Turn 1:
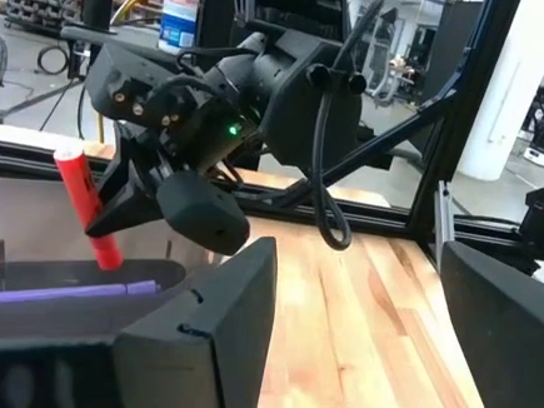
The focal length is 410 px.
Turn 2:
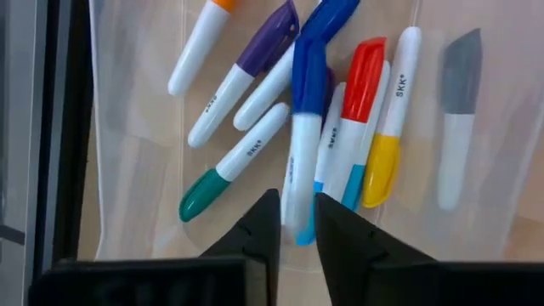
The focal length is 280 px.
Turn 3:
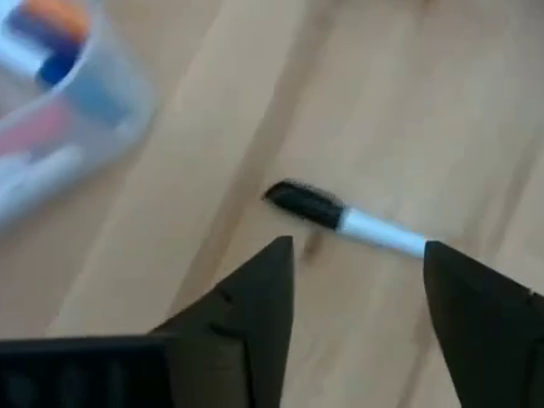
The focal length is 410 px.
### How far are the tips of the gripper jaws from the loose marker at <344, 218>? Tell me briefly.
I'd put it at 0.080 m.

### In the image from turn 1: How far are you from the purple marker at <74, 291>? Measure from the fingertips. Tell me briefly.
The gap is 0.284 m.

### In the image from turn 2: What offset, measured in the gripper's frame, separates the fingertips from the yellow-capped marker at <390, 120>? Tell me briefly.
0.046 m to the right, 0.026 m up and 0.033 m forward, relative to the hand.

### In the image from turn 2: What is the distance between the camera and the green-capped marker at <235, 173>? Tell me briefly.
Its depth is about 0.144 m.

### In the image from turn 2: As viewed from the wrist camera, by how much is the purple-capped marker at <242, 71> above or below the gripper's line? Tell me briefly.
Shift 0.048 m up to line up.

